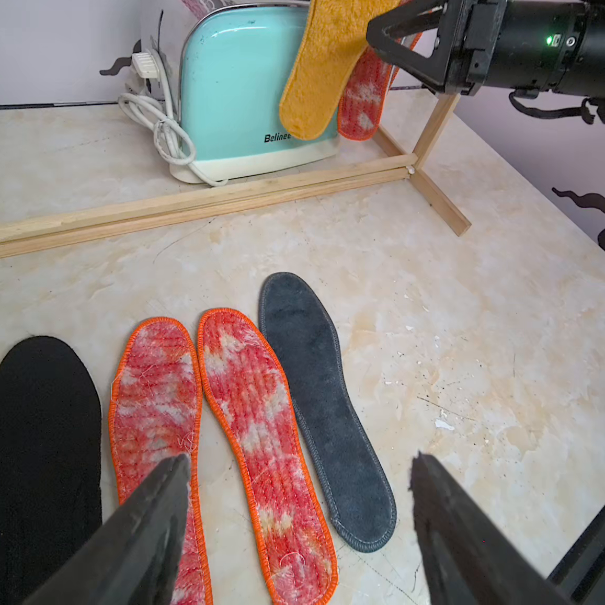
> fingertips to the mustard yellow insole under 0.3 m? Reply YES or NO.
NO
